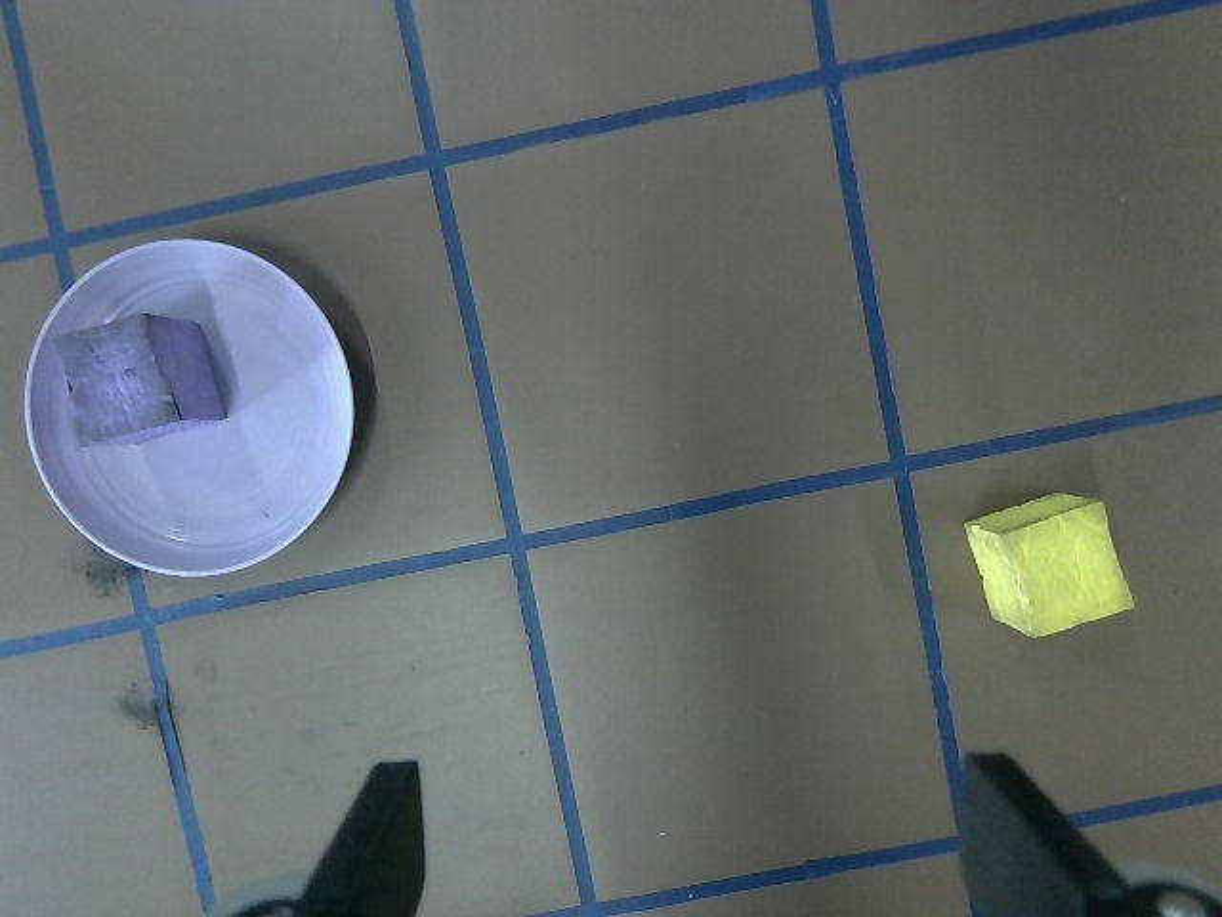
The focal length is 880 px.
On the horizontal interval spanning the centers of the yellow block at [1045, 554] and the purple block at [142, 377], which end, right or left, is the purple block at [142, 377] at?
left

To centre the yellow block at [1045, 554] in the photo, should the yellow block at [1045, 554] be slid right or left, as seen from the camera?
left

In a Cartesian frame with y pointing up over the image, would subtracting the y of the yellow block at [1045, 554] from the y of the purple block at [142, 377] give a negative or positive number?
positive

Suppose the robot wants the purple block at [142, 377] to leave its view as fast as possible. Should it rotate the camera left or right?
right

